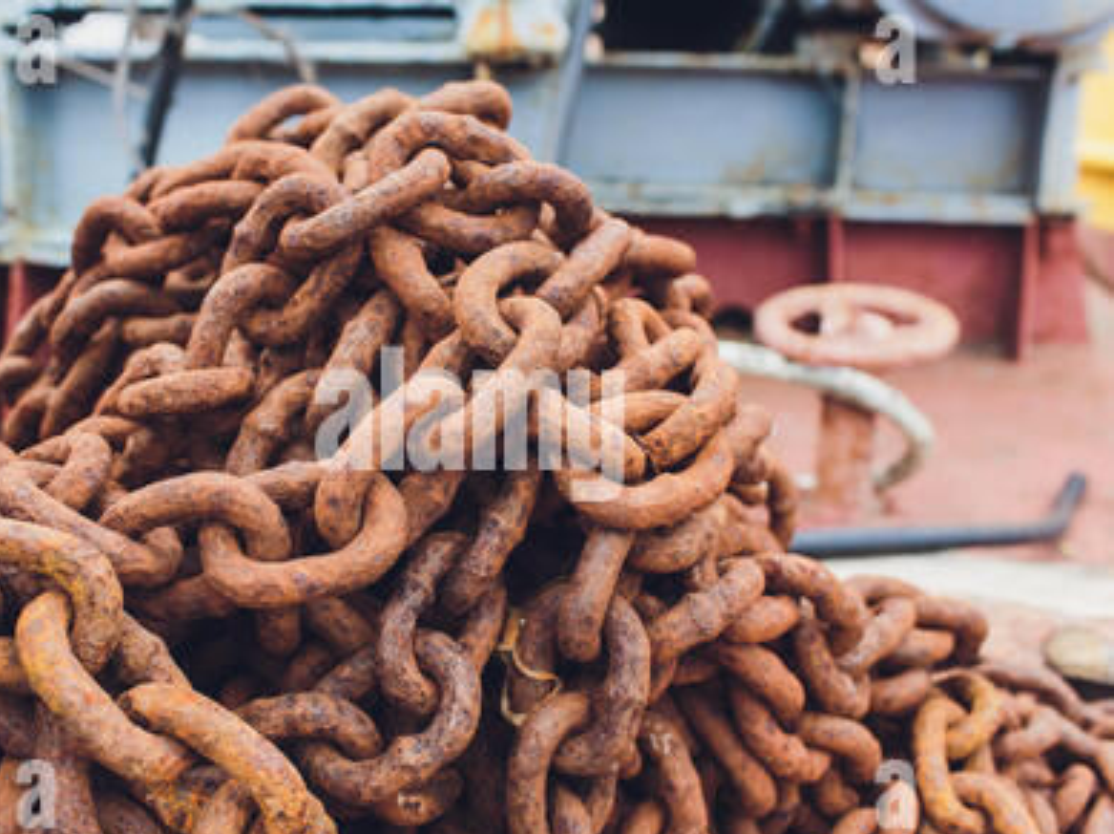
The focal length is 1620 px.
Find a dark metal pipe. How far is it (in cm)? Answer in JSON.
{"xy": [946, 531], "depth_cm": 293.4}
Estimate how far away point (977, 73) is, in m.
3.76
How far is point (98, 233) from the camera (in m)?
1.95
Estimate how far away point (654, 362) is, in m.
1.80
